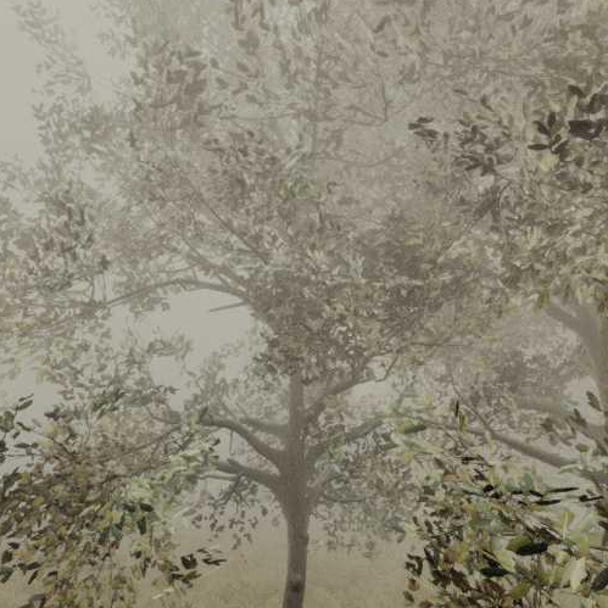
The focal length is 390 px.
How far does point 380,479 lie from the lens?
8.14 m

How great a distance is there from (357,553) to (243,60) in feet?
65.6

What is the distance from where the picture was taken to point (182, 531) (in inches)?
922

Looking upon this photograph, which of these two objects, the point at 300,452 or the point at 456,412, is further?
the point at 300,452

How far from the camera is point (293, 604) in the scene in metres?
7.40

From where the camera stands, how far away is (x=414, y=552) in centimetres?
1973

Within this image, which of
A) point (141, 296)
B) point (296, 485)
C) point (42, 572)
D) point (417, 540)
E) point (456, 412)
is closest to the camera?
point (456, 412)

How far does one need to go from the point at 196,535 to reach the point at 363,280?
862 inches

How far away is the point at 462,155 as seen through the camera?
3.99 m

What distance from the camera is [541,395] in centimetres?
962

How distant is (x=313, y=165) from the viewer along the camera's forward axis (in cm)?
839

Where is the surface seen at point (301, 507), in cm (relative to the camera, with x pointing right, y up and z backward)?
(-7, -410, -823)

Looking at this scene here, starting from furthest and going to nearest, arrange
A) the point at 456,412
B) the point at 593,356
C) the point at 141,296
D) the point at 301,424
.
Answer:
1. the point at 141,296
2. the point at 301,424
3. the point at 593,356
4. the point at 456,412

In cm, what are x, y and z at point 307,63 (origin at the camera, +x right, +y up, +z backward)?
(5, 391, -609)

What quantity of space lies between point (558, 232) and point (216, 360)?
9139mm

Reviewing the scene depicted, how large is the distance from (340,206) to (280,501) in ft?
22.1

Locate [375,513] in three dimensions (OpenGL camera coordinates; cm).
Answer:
(197, -579, -1141)

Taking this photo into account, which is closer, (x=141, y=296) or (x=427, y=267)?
(x=427, y=267)

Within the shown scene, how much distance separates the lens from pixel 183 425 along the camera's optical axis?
542 centimetres

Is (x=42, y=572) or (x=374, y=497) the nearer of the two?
(x=42, y=572)

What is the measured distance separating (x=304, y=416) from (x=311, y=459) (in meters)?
1.03

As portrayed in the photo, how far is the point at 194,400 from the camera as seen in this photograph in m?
10.9

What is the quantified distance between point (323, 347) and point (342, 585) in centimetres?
937
